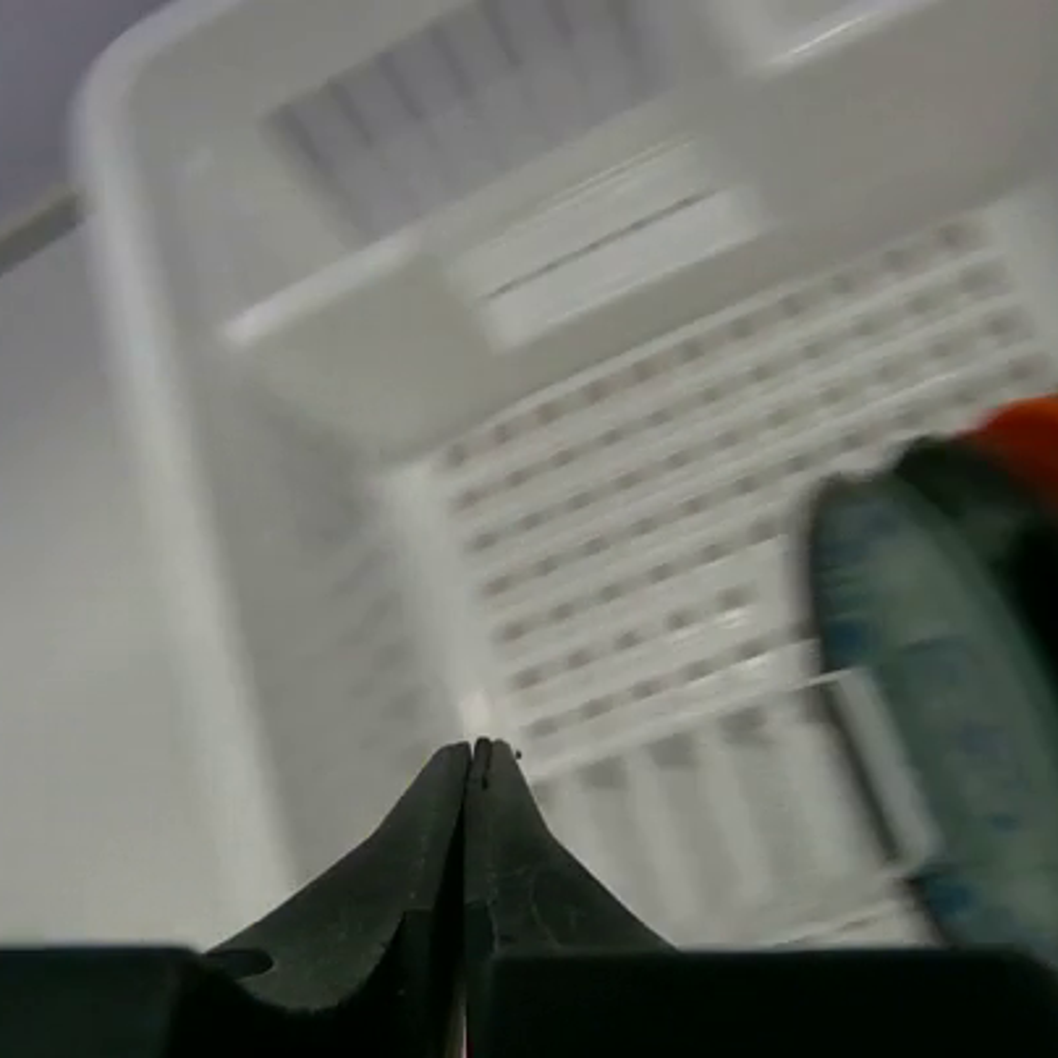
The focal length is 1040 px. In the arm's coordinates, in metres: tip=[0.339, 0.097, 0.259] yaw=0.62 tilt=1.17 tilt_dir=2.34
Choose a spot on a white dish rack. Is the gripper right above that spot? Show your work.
White dish rack: pixel (509, 302)
Going straight down, the gripper lands at: (726, 854)
Offset right in the picture ~ -0.057 m
Offset up in the picture ~ 0.196 m
Picture right, in the arm's axes = (cos(yaw), sin(yaw)) = (cos(0.62), sin(0.62)) = (0.814, 0.581)
Picture up, in the arm's axes = (-sin(yaw), cos(yaw)) = (-0.581, 0.814)
Move = offset right * picture right + offset up * picture up = -0.057 * (0.814, 0.581) + 0.196 * (-0.581, 0.814) = (-0.160, 0.126) m
Target = tip + move = (0.339, 0.097) + (-0.160, 0.126) = (0.179, 0.223) m
Distance to move = sqrt((-0.160)**2 + 0.126**2) = 0.204 m
Lined up (within 0.02 m)? 0.204 >= 0.02, so no
